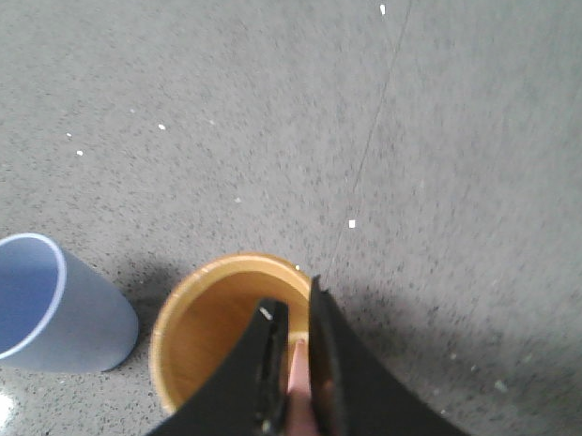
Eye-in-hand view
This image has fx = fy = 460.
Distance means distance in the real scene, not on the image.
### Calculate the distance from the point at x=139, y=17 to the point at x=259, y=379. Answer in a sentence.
That's roughly 57.0 cm.

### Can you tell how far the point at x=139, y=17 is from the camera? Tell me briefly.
Approximately 54.9 cm.

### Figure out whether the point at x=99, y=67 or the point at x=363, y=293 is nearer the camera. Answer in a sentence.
It looks like the point at x=363, y=293 is nearer.

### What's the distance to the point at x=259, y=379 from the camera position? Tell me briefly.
Roughly 7.8 cm.

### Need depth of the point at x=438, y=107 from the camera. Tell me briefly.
Around 38.4 cm.

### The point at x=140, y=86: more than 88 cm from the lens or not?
no

